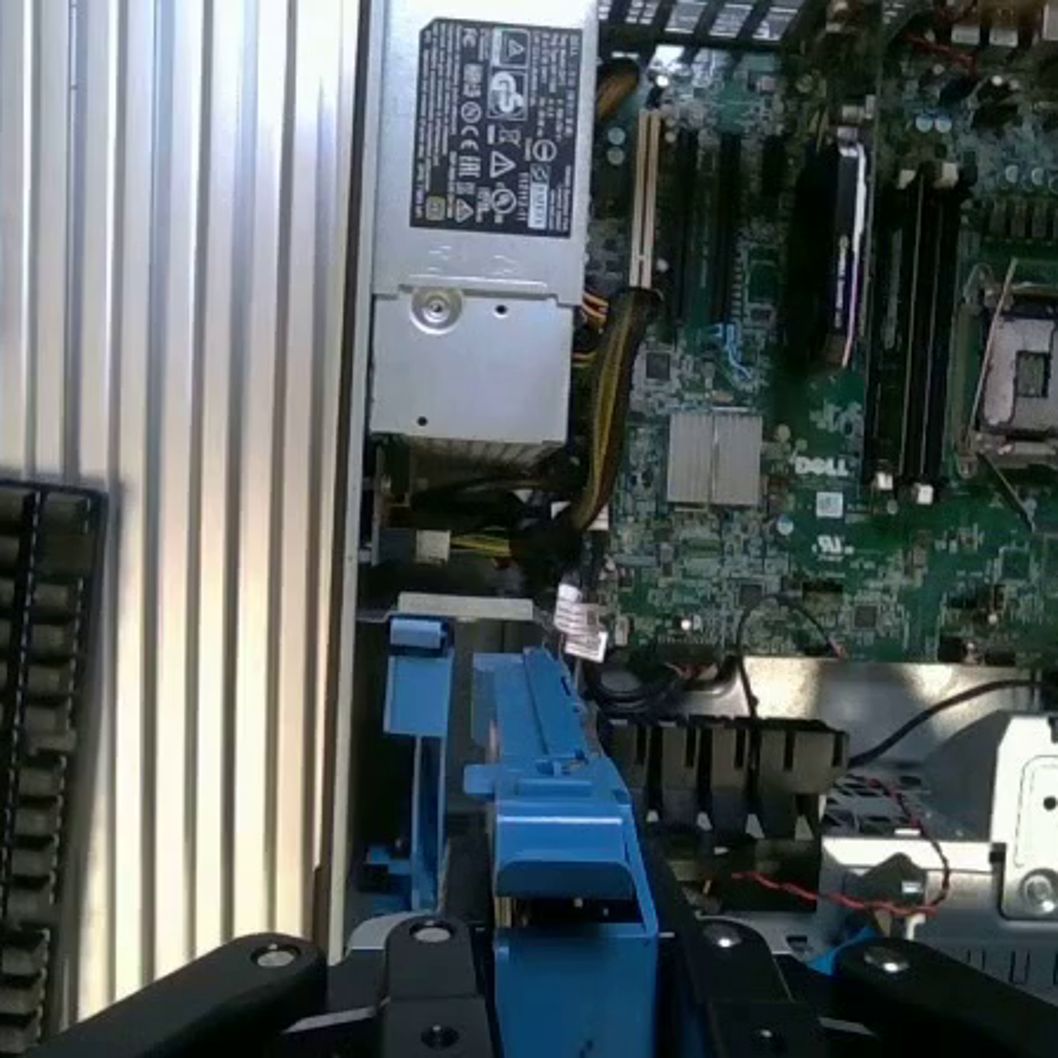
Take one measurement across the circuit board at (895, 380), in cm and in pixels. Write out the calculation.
Real size ~ 29.0 cm
Opposite edges: (880, 658), (913, 53)
Size in the image = sqrt((913 - 880)**2 + (658 - 53)**2) = 606 px
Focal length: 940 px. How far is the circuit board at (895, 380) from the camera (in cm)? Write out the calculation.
Depth = focal length * real size / size in the image = 940 * 29.0 / 606 = 45.0 cm
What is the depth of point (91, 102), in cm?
44.7
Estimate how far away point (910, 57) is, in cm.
43.7
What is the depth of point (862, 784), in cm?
45.9
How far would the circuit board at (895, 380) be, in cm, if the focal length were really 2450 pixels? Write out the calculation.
Depth = focal length * real size / size in the image = 2450 * 29.0 / 606 = 117.2 cm
